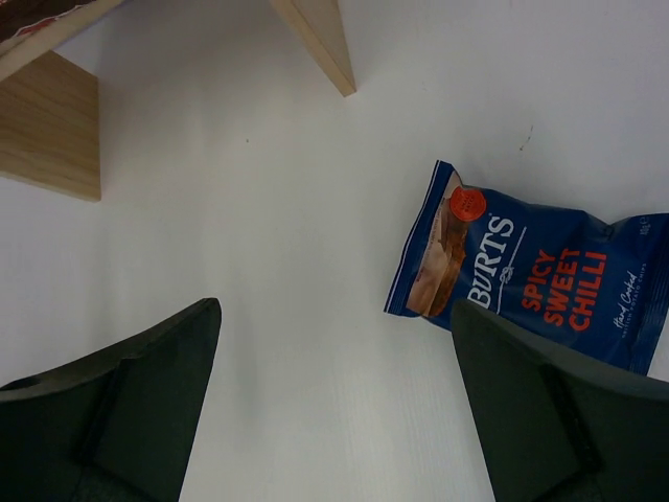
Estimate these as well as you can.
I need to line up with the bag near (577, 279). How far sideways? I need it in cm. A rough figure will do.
17 cm to the right
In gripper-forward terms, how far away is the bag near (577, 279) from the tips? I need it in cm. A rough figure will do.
9 cm
